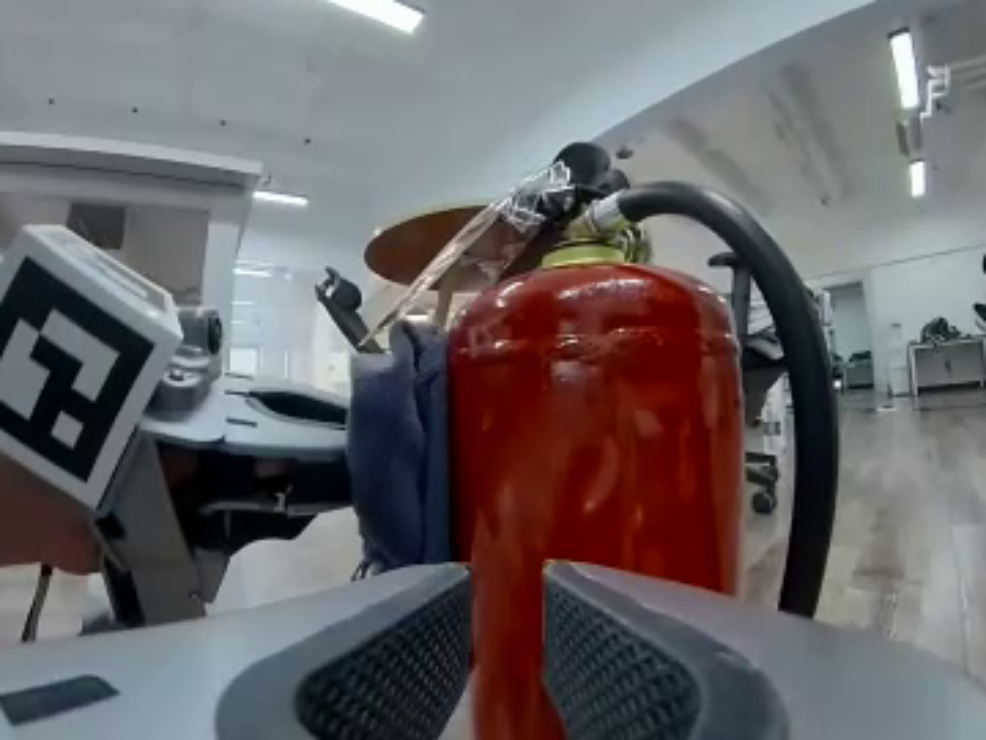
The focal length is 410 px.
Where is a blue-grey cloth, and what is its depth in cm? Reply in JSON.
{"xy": [395, 442], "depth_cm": 15.0}
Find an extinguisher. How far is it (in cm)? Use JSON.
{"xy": [590, 368], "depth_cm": 12.7}
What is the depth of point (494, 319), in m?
0.143
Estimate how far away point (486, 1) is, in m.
2.770
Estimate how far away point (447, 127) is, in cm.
427.4
